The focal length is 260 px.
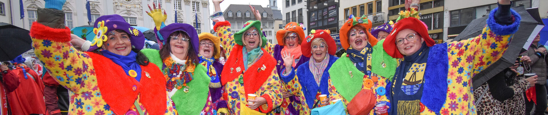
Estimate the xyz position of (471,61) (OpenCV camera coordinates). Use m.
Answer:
(1.59, 0.04, 2.08)

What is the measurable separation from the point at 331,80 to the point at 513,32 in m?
1.62

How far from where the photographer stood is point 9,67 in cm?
431

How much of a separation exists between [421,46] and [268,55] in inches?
67.4

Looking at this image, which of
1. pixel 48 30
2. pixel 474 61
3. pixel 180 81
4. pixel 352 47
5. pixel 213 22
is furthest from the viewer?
pixel 213 22

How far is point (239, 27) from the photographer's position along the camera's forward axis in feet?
175

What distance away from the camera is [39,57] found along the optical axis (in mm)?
1605

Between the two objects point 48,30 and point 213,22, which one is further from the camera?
point 213,22

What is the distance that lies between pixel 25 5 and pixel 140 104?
2806 cm

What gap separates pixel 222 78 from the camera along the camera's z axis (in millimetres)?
3291

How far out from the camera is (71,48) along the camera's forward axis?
1.78 m

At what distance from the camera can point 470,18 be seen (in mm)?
17438

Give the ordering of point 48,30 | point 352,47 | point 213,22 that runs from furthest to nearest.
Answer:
point 213,22 > point 352,47 > point 48,30

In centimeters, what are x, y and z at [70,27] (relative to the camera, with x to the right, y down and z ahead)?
(-1872, -277, 2366)

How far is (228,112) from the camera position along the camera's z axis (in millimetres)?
3258

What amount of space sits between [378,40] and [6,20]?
77.6ft

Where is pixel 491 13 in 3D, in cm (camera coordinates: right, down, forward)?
(153, -31, 182)

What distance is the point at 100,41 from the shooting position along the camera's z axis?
213cm

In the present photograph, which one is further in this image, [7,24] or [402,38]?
[7,24]

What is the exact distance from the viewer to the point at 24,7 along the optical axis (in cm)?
2153

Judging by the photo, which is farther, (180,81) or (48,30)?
(180,81)

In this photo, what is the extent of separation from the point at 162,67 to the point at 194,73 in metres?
0.32

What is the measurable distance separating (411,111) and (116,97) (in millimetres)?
2451
